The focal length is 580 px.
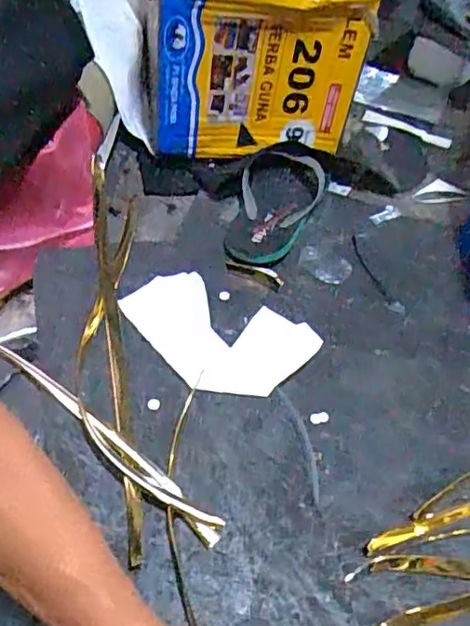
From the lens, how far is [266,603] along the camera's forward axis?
1.578 ft

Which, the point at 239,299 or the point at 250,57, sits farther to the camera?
the point at 250,57

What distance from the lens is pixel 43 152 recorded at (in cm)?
70.5

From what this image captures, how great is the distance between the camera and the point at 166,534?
0.507 metres

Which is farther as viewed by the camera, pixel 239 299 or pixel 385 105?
pixel 385 105

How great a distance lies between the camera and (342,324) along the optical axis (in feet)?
2.262

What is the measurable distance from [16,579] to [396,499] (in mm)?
378

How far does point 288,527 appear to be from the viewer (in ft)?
1.689

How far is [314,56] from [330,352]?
0.378m

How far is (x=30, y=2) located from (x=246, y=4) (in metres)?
0.242

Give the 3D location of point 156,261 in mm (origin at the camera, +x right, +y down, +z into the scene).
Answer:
(-93, -60, 695)

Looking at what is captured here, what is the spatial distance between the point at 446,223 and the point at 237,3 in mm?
384

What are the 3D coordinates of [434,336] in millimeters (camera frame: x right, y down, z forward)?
(234, 29, 684)

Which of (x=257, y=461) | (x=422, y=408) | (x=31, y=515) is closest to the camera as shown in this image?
(x=31, y=515)

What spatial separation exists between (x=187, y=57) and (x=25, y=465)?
0.543 m

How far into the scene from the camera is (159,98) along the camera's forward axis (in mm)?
765

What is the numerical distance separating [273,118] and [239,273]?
0.794 ft

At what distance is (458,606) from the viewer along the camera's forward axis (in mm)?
498

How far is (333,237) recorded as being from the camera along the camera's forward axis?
77.6 centimetres

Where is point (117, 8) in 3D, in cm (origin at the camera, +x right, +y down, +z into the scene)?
(-16.3, -42.0, 83.7)

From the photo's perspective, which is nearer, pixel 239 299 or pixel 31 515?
pixel 31 515

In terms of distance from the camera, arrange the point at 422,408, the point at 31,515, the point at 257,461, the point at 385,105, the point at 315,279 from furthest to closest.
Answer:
the point at 385,105
the point at 315,279
the point at 422,408
the point at 257,461
the point at 31,515

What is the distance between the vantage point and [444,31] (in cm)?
99.1
